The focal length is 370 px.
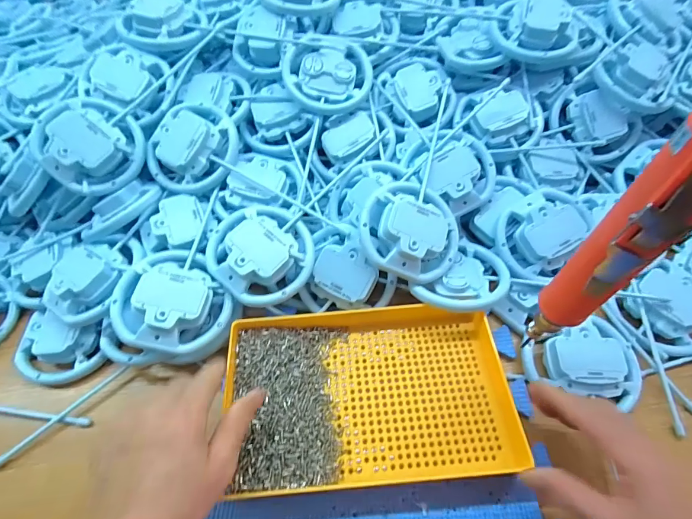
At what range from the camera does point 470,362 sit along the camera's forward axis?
13.87 inches

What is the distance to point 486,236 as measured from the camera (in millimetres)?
409

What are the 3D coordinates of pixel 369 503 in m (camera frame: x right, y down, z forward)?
(0.019, 0.198, 0.297)

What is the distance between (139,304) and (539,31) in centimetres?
51.2

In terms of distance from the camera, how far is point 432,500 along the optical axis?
0.297 metres

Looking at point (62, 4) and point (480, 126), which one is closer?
point (480, 126)

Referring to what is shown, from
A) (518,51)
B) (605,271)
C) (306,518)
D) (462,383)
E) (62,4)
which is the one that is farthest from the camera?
(62,4)

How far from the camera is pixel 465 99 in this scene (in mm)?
467

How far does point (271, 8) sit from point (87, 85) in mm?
233

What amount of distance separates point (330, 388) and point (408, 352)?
8.3 centimetres

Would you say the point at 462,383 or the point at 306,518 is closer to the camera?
the point at 306,518

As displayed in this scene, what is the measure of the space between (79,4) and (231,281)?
75.9 centimetres

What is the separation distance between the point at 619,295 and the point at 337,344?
0.306m

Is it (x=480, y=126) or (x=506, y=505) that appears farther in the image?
(x=480, y=126)

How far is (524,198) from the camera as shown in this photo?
401 millimetres

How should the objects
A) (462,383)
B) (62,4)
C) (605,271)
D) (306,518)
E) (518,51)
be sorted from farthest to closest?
1. (62,4)
2. (518,51)
3. (462,383)
4. (306,518)
5. (605,271)

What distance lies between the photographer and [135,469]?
22.2 centimetres

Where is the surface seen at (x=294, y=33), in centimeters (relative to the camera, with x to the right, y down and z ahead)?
(-6.4, -28.1, 45.7)

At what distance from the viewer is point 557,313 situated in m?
0.261

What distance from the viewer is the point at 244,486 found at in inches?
11.22

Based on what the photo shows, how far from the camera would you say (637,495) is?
22.8 cm

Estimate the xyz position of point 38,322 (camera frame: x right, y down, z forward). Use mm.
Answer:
(-318, 65, 380)

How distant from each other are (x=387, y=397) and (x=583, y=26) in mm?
486
